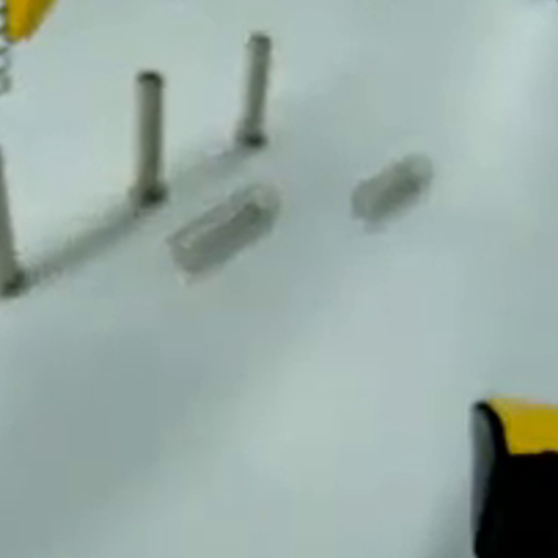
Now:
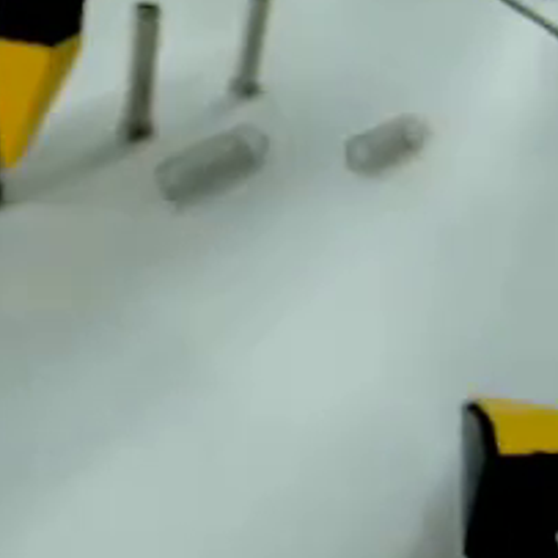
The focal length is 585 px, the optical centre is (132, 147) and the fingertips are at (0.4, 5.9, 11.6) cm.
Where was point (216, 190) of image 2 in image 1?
[228, 254]
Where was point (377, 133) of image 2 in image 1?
[383, 177]
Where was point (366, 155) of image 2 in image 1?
[373, 202]
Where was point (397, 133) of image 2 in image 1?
[402, 174]
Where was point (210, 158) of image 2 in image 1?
[221, 221]
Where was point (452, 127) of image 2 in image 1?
[456, 158]
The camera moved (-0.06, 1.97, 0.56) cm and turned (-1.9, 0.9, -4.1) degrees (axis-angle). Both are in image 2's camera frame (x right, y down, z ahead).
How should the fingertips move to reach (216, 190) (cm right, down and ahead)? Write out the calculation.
In image 1: (228, 254)
Lens distortion: small
Without the rotation = (228, 254) rotated by (1.9, -0.9, 4.1) degrees = (211, 240)
Parallax in y = 240 - 190 = 50 px
Pixels from centre = 240 - 147 = 93 px
Depth = (focal length × move down - pixels from centre × move ahead) / parallax = (585 × 1.97 - 93 × 0.56) / 50 = (1152.45 - 52.08) / 50 = 1100.37 / 50 = 22.0 cm
Right of the camera = (x - centre x) × depth / focal length = (216 - 132) × 22.0 / 585 = 3.2 cm
Down from the camera = (y - centre y) × depth / focal length = (190 - 147) × 22.0 / 585 = 1.6 cm
Offset = (right, down, depth) - fingertips = (3.2, 1.6, 22.0) - (0.4, 5.9, 11.6) = (2.8, -4.3, 10.4) cm
Between the fingers? no
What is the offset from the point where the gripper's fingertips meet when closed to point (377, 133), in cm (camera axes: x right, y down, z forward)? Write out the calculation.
In image 1: (383, 177)
Lens distortion: too large to triangulate
Depth by eye ≈ 25.2 cm
Right of the camera ≈ 11.3 cm
Down from the camera ≈ -0.7 cm
Offset = (right, down, depth) - fingertips = (11.3, -0.7, 25.2) - (0.4, 5.9, 11.6) = (10.9, -6.6, 13.6) cm
Between the fingers? no
